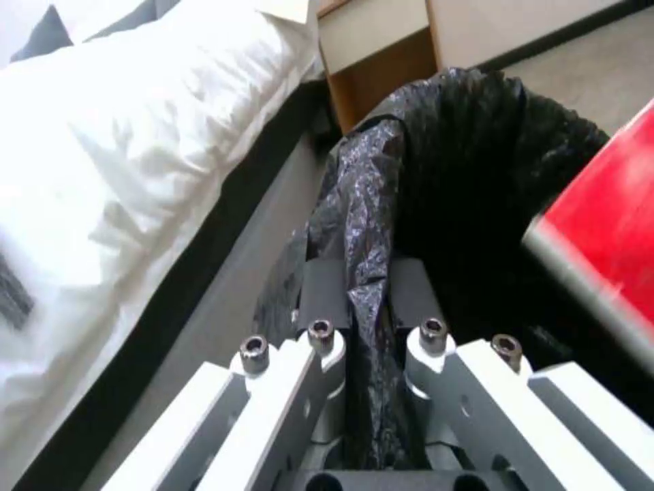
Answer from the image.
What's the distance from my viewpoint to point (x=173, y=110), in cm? 58.4 cm
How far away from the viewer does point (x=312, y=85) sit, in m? 1.333 m
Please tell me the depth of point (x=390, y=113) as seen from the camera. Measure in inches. 5.6 in
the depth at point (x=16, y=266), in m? 0.336 m
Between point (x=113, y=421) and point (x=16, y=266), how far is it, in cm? 20.1 cm
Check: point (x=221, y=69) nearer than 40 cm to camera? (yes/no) no
